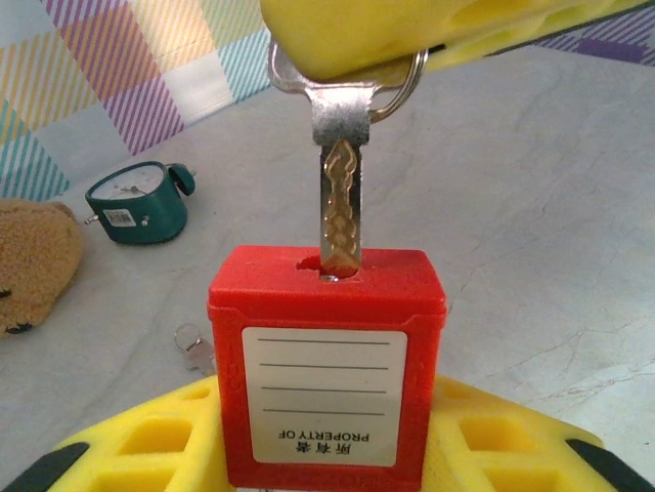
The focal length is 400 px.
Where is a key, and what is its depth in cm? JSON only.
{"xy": [342, 113], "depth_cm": 6.5}
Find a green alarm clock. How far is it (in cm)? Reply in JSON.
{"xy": [137, 205], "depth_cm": 37.7}
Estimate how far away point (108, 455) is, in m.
0.060
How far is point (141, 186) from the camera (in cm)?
40.6
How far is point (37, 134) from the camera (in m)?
0.486
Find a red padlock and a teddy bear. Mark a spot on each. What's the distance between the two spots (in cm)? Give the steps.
Red padlock: pixel (329, 363), depth ≈ 6.6 cm
Teddy bear: pixel (42, 243), depth ≈ 34.0 cm
Gap across the image ≈ 24.1 cm
Depth gap = 34.0 − 6.6 = 27.4 cm
Straight-line distance = √(gap across the image² + depth gap²) = √(24.1² + 27.4²) = 36.5 cm
